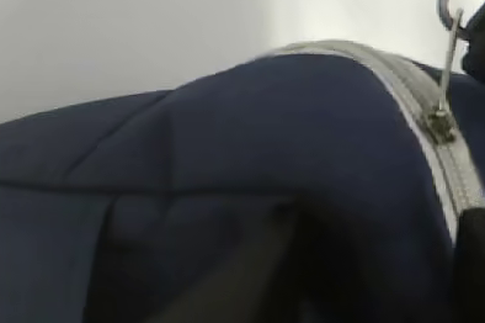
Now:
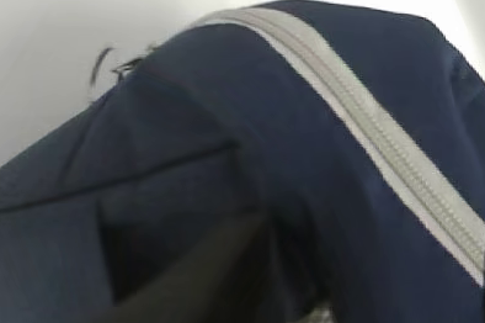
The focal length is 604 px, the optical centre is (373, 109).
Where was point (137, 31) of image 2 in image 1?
[160, 7]
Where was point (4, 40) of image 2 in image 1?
out of view
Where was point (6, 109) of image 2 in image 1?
out of view
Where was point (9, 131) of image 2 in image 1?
out of view
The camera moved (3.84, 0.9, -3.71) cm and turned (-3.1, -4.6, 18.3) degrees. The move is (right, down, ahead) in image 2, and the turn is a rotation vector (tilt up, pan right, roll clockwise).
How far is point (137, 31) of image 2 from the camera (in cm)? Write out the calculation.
Match in image 1: (160, 7)
Lens distortion: small
With the camera's turn undone = (160, 7) rotated by (3.1, 4.6, -18.3) degrees = (185, 40)
Disparity in x = 185 - 137 = 48 px
Pixels from centre = 185 - 373 = -188 px
Depth = (focal length · move right - pixels from centre · move ahead) / disparity = (604 · 3.84 - (-188) · (-3.71)) / 48 = (2319.36 - 697.48) / 48 = 1621.88 / 48 = 33.8 cm
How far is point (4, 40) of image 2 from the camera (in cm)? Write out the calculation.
Match in image 1: out of view, so can't triangulate
Depth by eye ≈ 29.8 cm
